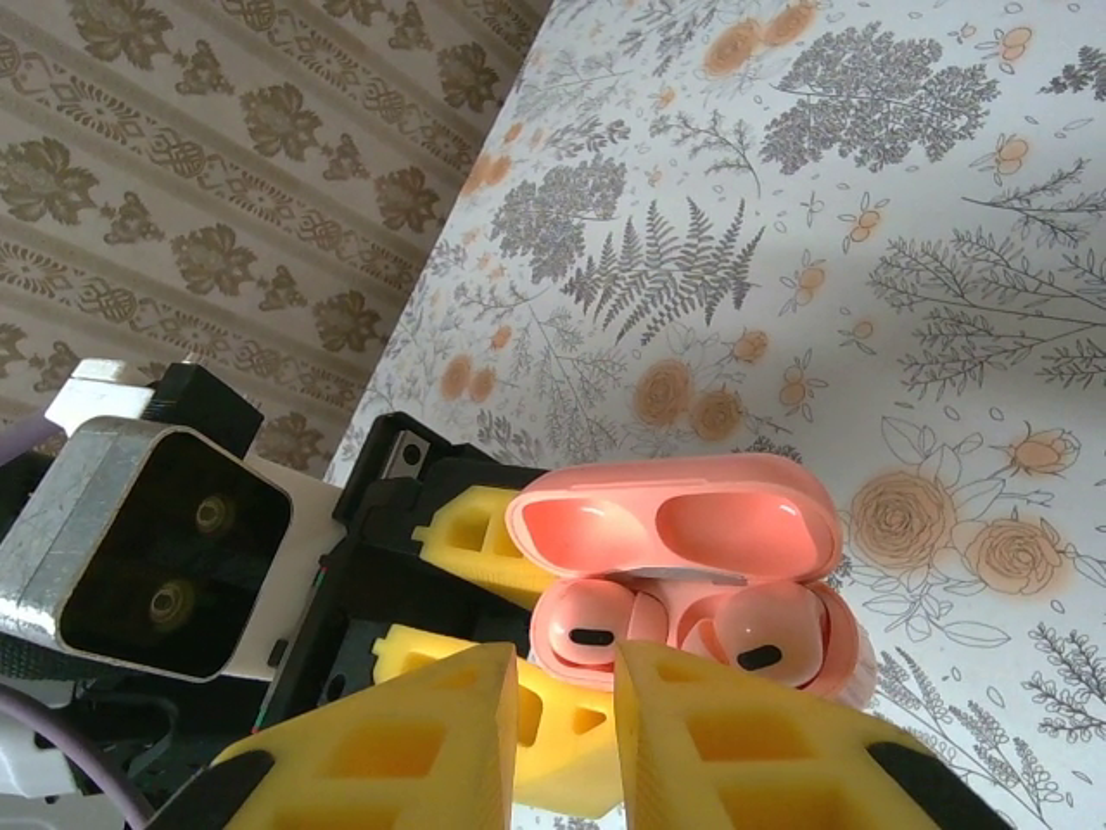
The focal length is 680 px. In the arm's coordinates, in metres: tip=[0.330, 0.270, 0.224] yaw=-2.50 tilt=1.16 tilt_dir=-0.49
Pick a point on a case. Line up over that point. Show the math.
Case: at (683, 528)
Going straight down, the gripper lands at: (1000, 745)
Error right in the image: about 0.009 m, ignoring height (the point only appears left of the landing spot because of the viewpoint)
Error up in the image: about 0.023 m
Image right, in the arm's axes = (cos(yaw), sin(yaw)) = (cos(-2.50), sin(-2.50)) = (-0.801, -0.598)
Image up, in the arm's axes = (-sin(yaw), cos(yaw)) = (0.598, -0.801)
Move = error right * image right + error up * image up = 0.009 * (-0.801, -0.598) + 0.023 * (0.598, -0.801) = (0.007, -0.024) m
Goal = tip + move = (0.330, 0.270) + (0.007, -0.024) = (0.337, 0.246) m
Length of the move = sqrt(0.007^2 + (-0.024)^2) = 0.025 m
Lined up before moving (within 0.02 m)? 0.025 >= 0.02, so no
